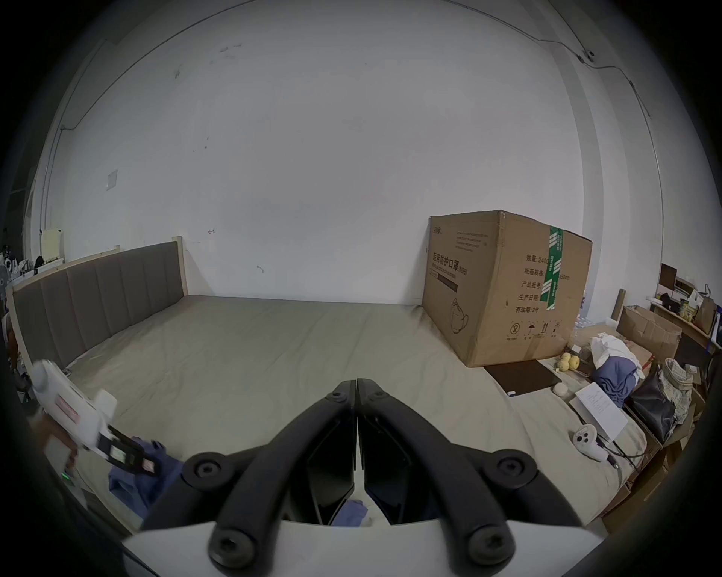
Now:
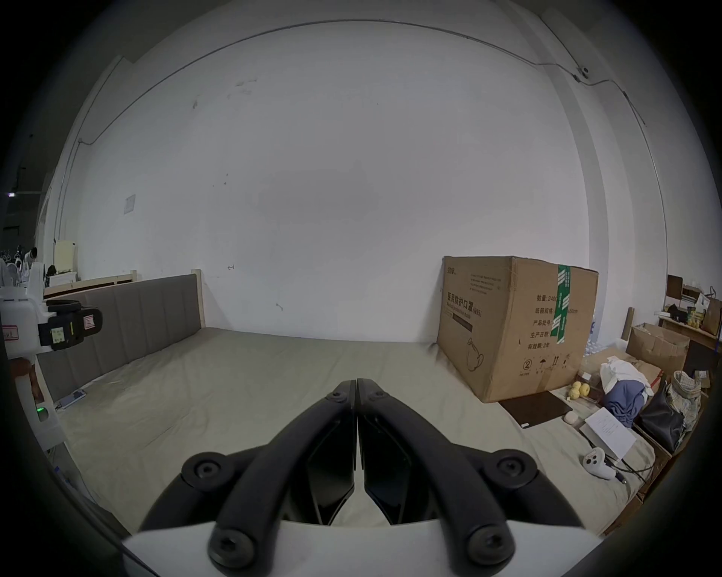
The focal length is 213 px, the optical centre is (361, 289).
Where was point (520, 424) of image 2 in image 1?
[506, 391]
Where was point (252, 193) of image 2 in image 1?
[232, 155]
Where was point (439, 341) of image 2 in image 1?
[424, 303]
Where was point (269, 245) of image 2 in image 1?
[249, 206]
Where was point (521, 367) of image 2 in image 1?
[509, 331]
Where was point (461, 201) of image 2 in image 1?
[450, 161]
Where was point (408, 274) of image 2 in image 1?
[393, 233]
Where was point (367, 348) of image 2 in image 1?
[349, 308]
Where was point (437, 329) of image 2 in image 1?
[422, 291]
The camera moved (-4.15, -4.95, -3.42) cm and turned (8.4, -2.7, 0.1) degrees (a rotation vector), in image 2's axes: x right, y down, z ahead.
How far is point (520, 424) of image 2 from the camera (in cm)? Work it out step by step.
In image 1: (506, 391)
Lens distortion: too large to triangulate
Estimated depth ~ 44.2 cm
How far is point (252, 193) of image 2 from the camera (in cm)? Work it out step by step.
In image 1: (232, 155)
Lens distortion: too large to triangulate
Estimated depth ~ 108.6 cm
